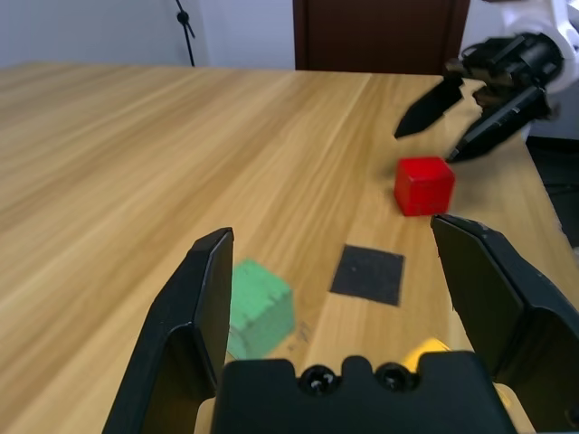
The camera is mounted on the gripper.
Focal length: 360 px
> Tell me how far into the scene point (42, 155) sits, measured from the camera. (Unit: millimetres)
444mm from the camera.
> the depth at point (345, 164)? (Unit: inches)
It's 16.0in away.
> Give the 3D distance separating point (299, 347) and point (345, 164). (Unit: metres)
About 0.244m apart.
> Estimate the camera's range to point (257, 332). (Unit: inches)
The depth is 7.8in.
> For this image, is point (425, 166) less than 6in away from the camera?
No
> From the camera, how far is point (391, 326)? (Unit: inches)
8.9in or so.
